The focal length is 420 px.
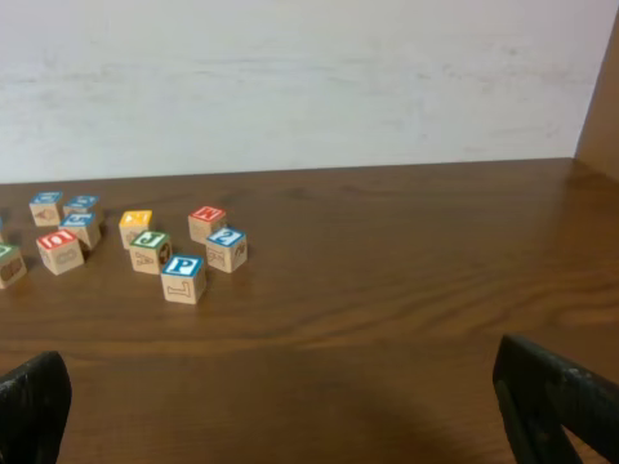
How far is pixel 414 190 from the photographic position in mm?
582

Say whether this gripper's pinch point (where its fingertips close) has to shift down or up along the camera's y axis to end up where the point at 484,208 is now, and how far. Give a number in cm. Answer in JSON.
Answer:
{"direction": "up", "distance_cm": 6.4}

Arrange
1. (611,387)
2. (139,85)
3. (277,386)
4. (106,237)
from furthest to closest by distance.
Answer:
(139,85) > (106,237) > (277,386) > (611,387)

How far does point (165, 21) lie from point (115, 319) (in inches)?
14.51

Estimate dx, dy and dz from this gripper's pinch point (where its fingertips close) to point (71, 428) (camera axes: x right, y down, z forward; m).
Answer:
(-0.144, 0.093, 0.161)

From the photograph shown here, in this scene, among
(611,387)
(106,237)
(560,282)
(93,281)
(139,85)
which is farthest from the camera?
(139,85)

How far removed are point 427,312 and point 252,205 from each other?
0.256m

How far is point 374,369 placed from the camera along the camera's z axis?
31.3 cm

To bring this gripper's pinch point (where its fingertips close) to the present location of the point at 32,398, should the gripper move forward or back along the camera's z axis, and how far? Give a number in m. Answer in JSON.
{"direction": "back", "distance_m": 0.019}

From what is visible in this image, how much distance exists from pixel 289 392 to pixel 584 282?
1.010 feet

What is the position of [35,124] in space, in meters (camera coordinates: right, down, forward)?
(-0.367, -0.145, 0.526)

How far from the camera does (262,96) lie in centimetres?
56.5

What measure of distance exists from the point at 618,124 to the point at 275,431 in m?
0.632

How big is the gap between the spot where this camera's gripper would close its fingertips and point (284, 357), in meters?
0.232

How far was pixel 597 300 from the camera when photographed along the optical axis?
1.298 feet

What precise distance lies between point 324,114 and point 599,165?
416mm

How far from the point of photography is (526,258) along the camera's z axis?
449 mm

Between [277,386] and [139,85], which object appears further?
[139,85]

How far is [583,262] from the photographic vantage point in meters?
0.449

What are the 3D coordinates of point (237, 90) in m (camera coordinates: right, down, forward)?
(-0.097, -0.190, 0.556)

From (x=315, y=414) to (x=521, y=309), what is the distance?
21.3 centimetres

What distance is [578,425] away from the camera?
0.245 ft

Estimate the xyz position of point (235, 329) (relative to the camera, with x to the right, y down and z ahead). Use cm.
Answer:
(-6.1, 8.0, 34.0)

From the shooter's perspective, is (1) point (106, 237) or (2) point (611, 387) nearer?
(2) point (611, 387)

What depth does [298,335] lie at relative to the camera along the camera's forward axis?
0.338m

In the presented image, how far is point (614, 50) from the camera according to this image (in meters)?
0.607

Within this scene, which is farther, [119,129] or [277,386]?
[119,129]
